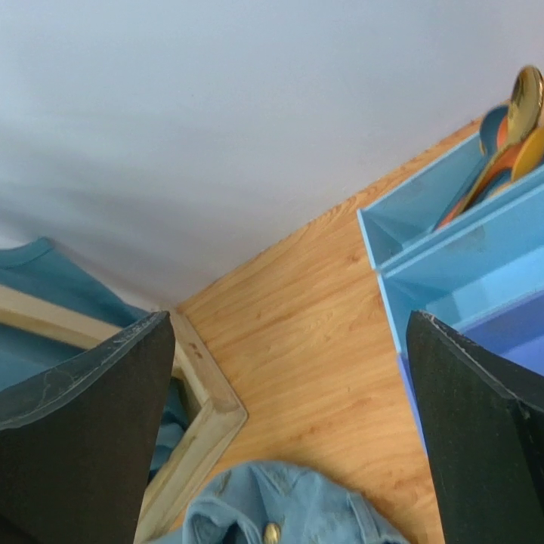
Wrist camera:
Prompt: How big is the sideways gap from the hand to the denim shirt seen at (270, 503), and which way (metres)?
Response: 0.017 metres to the left

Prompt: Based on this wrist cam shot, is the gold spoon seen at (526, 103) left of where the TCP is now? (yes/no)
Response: no

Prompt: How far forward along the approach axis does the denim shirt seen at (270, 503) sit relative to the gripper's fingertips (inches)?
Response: around 1.4 inches

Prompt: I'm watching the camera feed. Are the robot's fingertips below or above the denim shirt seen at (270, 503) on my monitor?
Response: above

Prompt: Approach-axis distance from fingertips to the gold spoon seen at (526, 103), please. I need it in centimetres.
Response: around 23.5 centimetres

